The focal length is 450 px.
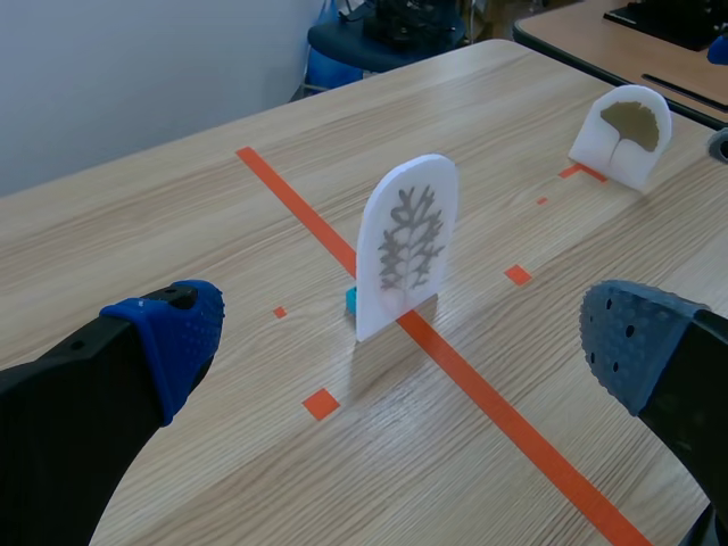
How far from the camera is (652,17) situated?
831 millimetres

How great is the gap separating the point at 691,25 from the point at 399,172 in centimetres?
87.4

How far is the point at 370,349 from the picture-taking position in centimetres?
35.7

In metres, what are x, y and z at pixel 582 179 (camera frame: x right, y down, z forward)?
(0.250, -0.120, 0.517)

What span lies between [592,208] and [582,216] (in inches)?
0.78

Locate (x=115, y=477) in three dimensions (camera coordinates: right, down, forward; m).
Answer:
(-0.046, 0.035, 0.080)

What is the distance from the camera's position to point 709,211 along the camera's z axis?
48.7cm

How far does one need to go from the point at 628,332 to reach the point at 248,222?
1.315ft

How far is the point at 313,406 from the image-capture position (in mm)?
323

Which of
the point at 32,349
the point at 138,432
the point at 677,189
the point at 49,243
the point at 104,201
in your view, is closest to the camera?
the point at 138,432

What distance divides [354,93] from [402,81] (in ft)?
0.269

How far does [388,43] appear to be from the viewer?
143.3cm

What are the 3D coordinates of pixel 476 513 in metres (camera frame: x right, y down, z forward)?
(0.068, 0.147, 0.281)

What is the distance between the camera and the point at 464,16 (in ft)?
6.153

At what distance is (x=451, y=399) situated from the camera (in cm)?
33.1

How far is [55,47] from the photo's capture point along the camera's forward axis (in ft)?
3.429

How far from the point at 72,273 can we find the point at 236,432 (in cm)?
22.4

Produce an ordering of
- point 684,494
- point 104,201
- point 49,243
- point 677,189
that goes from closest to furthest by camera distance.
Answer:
point 684,494 < point 49,243 < point 104,201 < point 677,189

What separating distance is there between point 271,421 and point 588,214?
38.4cm

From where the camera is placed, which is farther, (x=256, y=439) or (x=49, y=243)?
(x=49, y=243)

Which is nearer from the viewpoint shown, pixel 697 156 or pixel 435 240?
pixel 435 240

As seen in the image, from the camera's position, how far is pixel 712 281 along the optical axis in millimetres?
418

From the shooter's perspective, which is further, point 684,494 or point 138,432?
point 684,494
